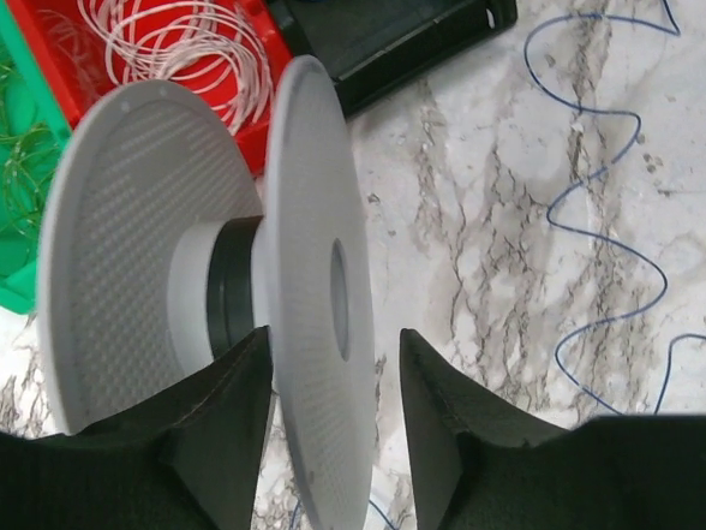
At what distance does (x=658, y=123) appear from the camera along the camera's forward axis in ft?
0.932

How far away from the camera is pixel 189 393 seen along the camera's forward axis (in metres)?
0.091

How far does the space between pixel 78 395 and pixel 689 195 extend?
329 mm

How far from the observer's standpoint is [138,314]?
16.1cm

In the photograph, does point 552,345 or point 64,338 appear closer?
point 64,338

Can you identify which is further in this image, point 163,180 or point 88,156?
point 163,180

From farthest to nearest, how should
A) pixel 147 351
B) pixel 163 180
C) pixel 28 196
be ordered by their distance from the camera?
1. pixel 28 196
2. pixel 163 180
3. pixel 147 351

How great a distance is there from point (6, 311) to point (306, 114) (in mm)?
322

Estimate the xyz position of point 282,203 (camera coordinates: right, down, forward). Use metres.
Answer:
(-0.018, -0.016, 0.122)

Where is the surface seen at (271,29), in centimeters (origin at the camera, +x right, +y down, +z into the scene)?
(-4.0, -11.6, 23.5)

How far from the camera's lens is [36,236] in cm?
32.8

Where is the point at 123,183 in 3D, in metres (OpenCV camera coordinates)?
(-0.078, -0.028, 0.160)

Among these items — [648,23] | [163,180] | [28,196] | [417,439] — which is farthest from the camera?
[28,196]

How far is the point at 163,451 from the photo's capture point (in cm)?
6.6

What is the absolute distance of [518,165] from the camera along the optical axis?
0.296m

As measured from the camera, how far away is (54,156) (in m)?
0.338

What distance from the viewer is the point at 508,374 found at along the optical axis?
0.299 m

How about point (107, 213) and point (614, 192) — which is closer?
point (107, 213)

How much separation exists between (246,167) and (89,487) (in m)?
0.245

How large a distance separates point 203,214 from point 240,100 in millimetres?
124

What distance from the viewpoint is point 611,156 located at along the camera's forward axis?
288mm

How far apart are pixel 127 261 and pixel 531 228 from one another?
9.21 inches

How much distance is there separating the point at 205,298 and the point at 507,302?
195 millimetres
